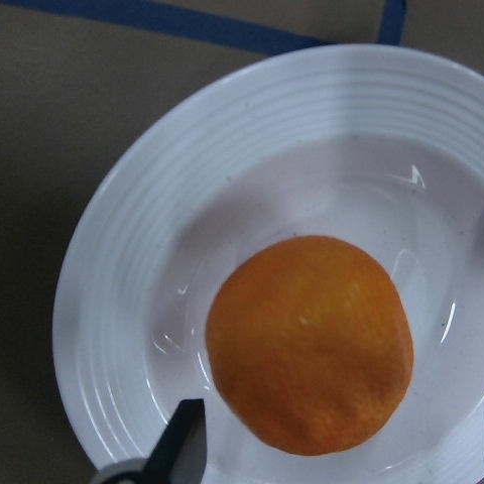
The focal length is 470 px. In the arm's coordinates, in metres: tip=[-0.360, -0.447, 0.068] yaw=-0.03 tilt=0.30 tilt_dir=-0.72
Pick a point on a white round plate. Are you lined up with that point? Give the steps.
White round plate: pixel (389, 150)
Spot straight below the gripper: (338, 402)
Gap right in the picture ≈ 0.030 m
Gap up in the picture ≈ 0.084 m
Picture right, in the arm's axes = (cos(yaw), sin(yaw)) = (cos(-0.03), sin(-0.03)) = (1.000, -0.030)
Picture up, in the arm's axes = (-sin(yaw), cos(yaw)) = (0.030, 1.000)
Move = gap right × picture right + gap up × picture up = 0.030 × (1.000, -0.030) + 0.084 × (0.030, 1.000) = (0.033, 0.083) m
Goal = tip + move = (-0.360, -0.447) + (0.033, 0.083) = (-0.327, -0.364) m
Length of the move = √(0.033² + 0.083²) = 0.089 m
Lined up (within 0.02 m)? 0.089 ≥ 0.02, so no
